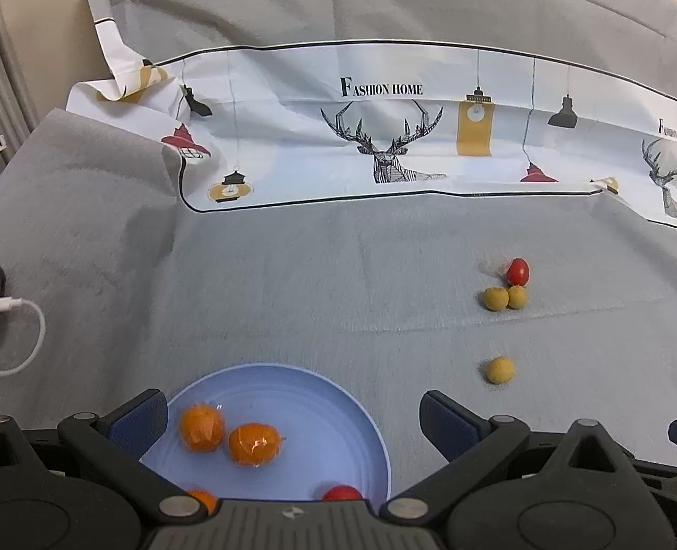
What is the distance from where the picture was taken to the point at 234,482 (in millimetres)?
269

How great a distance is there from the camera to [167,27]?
1.457 ft

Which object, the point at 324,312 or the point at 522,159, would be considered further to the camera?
the point at 522,159

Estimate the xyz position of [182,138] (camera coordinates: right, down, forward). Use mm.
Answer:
(-199, -181, 456)

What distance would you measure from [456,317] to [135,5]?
0.612 meters

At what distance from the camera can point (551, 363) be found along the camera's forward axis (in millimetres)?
363

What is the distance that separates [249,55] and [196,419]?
1.572 feet

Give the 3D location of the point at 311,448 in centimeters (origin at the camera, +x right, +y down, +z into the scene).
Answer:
(-2.0, 14.1, 29.3)

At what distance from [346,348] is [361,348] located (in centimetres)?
1.5

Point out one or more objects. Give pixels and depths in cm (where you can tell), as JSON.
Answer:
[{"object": "red tomato", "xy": [341, 492]}, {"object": "printed white cloth", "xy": [386, 128], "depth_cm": 57.5}, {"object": "white charging cable", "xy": [43, 330]}, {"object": "light blue plate", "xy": [349, 410], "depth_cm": 30.4}]

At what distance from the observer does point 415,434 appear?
1.035 feet

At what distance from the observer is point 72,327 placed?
25.2 cm

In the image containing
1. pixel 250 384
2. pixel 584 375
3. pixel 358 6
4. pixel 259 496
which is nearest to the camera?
pixel 259 496

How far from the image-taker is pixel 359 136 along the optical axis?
58.3 cm

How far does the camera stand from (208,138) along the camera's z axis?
0.531 metres

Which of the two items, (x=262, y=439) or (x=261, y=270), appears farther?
(x=261, y=270)

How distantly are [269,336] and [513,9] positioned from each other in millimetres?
583

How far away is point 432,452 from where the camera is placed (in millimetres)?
304
